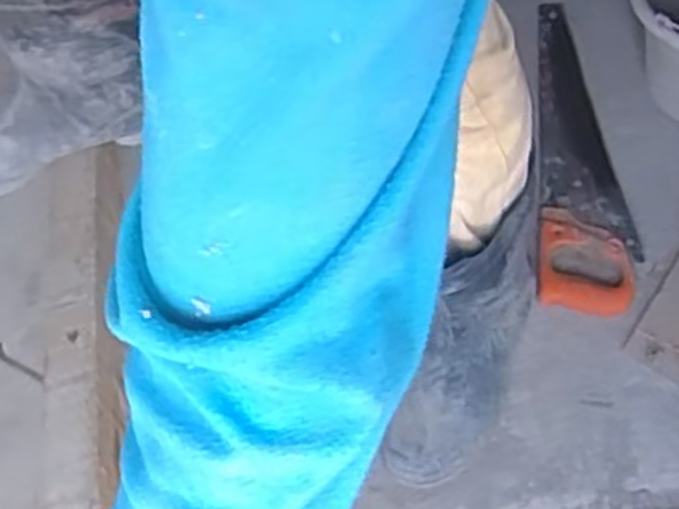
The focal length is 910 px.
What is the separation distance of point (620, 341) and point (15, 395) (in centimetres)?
63.7

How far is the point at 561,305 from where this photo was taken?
964 millimetres

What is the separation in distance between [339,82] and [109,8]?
0.556 m

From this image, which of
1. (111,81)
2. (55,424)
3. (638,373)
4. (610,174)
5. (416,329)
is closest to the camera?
(416,329)

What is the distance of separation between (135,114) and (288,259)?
0.611 m

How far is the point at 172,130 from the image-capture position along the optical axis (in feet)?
0.766

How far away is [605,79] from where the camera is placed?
112.1 centimetres

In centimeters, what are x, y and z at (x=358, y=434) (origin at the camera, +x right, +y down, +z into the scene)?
(0.7, 5.7, 29.6)

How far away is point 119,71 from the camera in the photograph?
2.608 ft

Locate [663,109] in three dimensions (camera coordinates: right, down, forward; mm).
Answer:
(395, -176, 1062)

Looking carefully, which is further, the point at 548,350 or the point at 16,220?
the point at 16,220

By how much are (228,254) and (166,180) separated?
0.082 ft

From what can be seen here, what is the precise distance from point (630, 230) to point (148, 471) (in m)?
0.776

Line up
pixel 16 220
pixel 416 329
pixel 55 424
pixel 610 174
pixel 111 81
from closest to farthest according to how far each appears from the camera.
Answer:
pixel 416 329 < pixel 55 424 < pixel 111 81 < pixel 610 174 < pixel 16 220

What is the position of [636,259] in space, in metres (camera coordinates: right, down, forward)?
(0.330, 0.006, 0.979)

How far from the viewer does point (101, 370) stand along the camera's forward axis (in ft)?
2.358

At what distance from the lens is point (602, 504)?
0.861 metres

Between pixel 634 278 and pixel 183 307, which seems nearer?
pixel 183 307

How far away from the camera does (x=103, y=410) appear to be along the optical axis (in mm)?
697

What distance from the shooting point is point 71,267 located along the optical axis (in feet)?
2.580

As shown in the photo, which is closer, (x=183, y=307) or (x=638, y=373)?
(x=183, y=307)

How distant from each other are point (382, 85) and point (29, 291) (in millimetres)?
947

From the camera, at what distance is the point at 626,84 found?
3.619 feet
